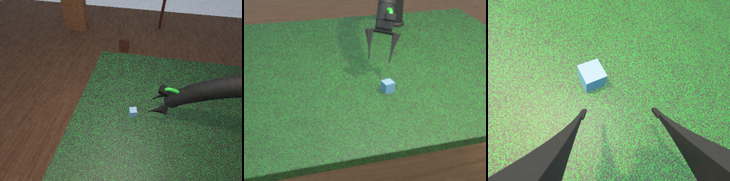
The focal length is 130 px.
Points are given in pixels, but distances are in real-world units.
Checking: how far is the spot at pixel (672, 51) from the spot at pixel (670, 3)? Use a full sentence.
A string stretched from the spot at pixel (672, 51) to the spot at pixel (670, 3) would measure 184 millimeters.

Checking: how far is the spot at pixel (512, 58) from the cube at (591, 75)? Use a full sentence.
A string stretched from the spot at pixel (512, 58) to the cube at (591, 75) would measure 156 millimeters.

Checking: how far is the spot at pixel (681, 37) from the spot at pixel (544, 9)? Use a full sentence.
A string stretched from the spot at pixel (681, 37) to the spot at pixel (544, 9) would measure 343 millimeters.

